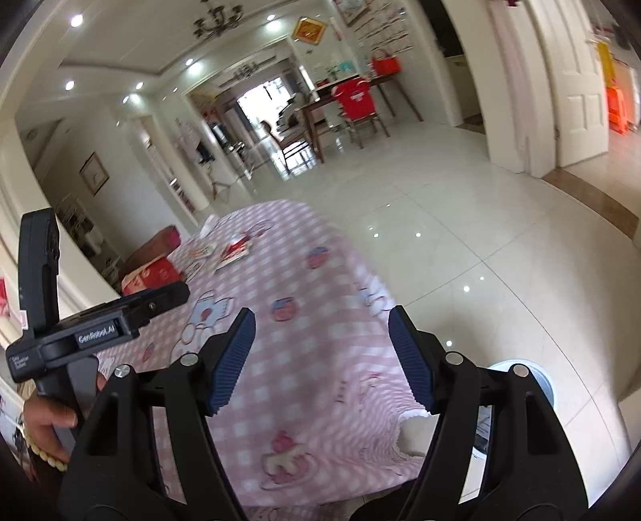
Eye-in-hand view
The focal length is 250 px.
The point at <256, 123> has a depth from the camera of 490 centimeters.
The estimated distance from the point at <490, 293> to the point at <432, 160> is 135 centimeters.
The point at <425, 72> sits 198 centimeters from the camera.
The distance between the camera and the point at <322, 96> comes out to 368 centimeters.
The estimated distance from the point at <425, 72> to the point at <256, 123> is 400 centimeters.
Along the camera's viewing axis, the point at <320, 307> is 23 centimeters out.
